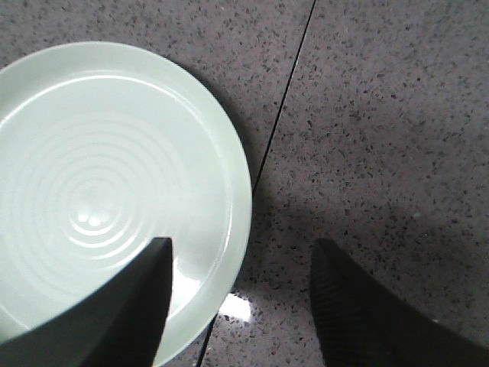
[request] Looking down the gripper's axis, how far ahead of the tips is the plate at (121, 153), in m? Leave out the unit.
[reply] 0.108
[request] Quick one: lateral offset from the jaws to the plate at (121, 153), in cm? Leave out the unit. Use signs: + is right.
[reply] -7.0
